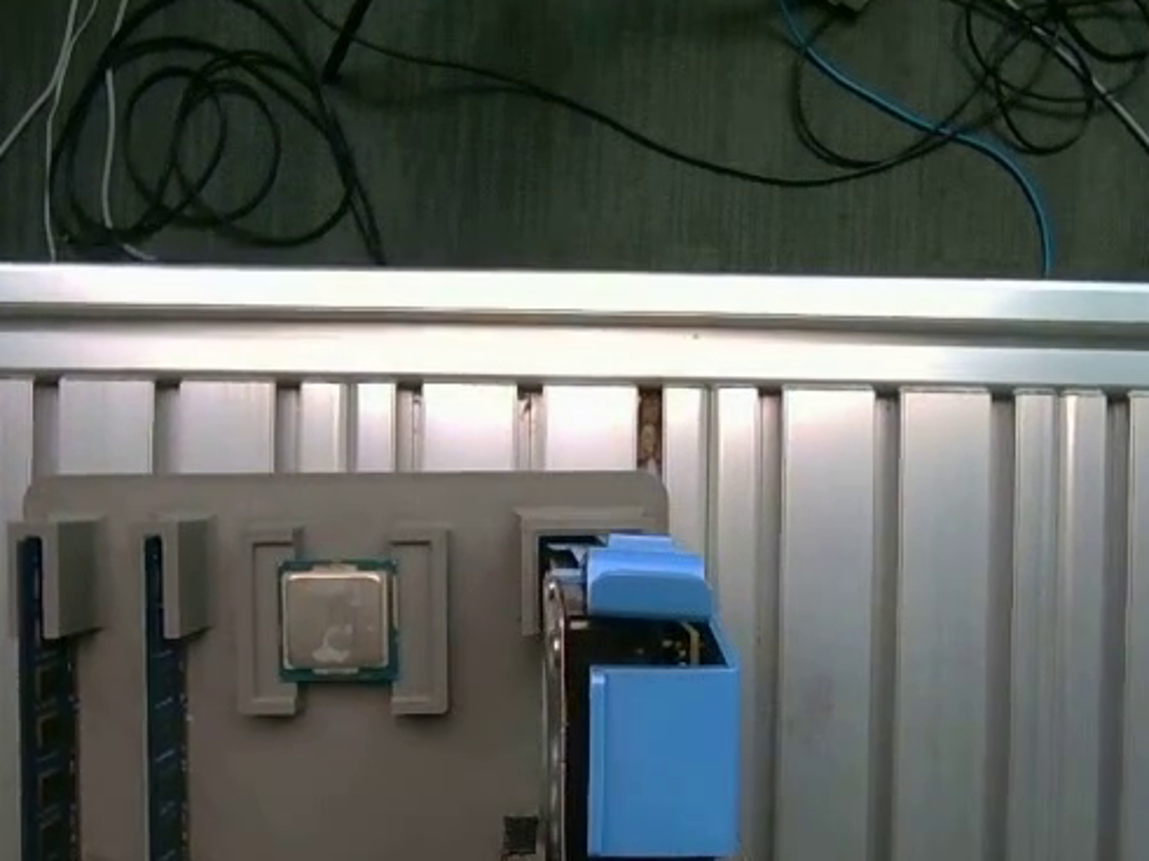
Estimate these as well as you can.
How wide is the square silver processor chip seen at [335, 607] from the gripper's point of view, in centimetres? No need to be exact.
It's about 3 cm across.
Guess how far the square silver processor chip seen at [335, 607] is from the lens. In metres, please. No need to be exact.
Somewhere near 0.28 m.
